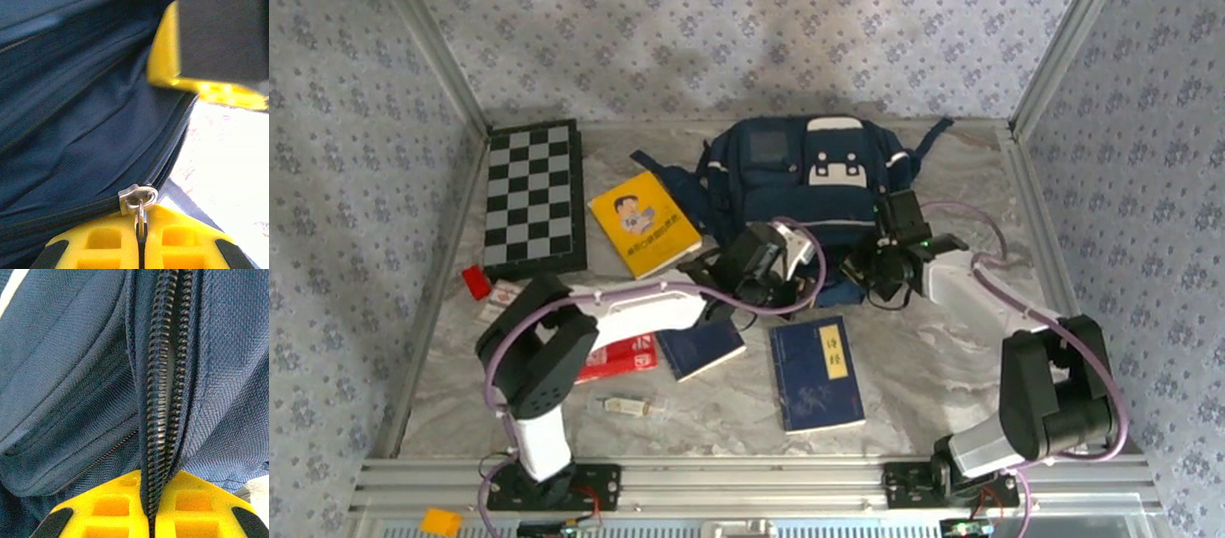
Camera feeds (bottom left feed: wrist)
Prompt: Q: lateral offset of the backpack at [242, 362] from the end effector's fingertips.
(a) left by 2.7 centimetres (b) right by 2.7 centimetres
Response: (b) right by 2.7 centimetres

